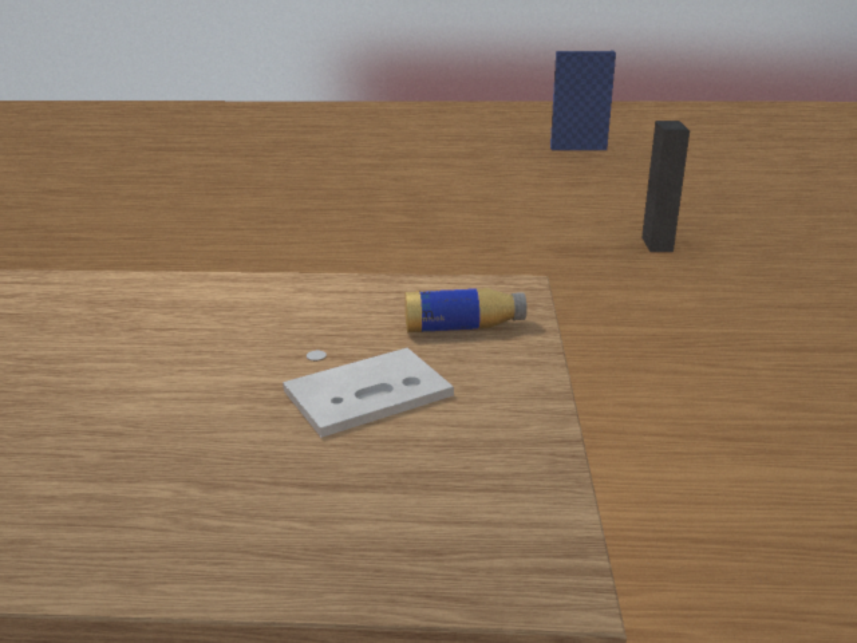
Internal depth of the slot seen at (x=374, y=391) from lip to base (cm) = 0.7cm
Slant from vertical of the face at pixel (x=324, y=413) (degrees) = 90°
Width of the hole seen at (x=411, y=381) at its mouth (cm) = 1.8cm
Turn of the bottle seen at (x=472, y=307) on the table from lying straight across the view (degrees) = 6°
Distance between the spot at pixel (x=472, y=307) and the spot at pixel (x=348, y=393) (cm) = 18.1cm
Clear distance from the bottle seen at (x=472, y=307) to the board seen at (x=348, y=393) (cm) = 3.7cm
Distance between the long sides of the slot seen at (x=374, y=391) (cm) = 2.0cm
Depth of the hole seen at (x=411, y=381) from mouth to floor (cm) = 0.6cm
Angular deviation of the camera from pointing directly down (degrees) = 64°
